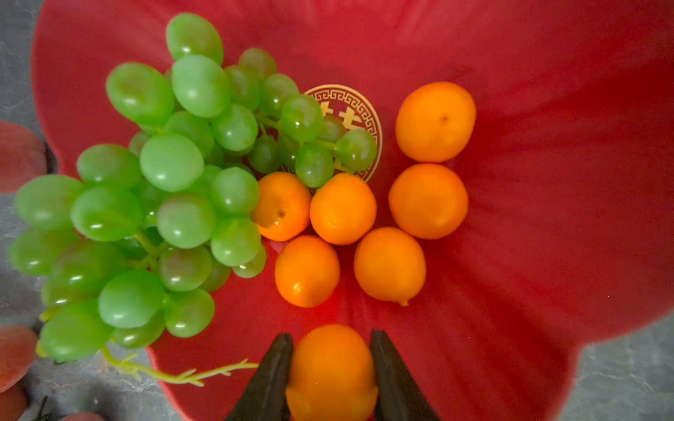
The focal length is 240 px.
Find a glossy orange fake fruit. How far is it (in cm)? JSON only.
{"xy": [427, 193], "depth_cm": 9.8}
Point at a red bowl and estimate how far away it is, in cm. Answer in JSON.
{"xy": [551, 274], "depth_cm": 8.1}
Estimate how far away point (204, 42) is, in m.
0.085
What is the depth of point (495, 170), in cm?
10.3
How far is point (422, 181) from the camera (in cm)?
10.0
